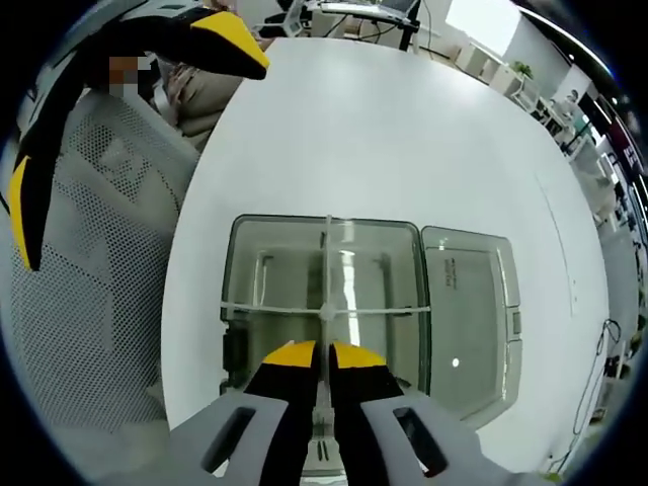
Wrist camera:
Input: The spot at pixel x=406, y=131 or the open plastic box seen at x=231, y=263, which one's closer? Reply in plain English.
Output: Going with the open plastic box seen at x=231, y=263.
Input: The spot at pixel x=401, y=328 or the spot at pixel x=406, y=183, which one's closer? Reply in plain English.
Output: Going with the spot at pixel x=401, y=328.
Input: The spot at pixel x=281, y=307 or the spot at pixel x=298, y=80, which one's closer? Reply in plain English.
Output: Going with the spot at pixel x=281, y=307.
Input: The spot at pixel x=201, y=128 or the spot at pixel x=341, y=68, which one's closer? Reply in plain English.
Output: Going with the spot at pixel x=341, y=68.
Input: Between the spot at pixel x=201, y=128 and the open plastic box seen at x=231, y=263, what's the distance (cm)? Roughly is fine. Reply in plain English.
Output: Approximately 94 centimeters.
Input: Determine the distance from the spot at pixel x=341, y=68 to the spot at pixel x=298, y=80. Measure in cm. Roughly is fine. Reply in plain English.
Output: Somewhere around 10 centimeters.
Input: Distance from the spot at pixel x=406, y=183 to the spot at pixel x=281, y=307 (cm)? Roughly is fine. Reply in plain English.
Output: Close to 16 centimeters.
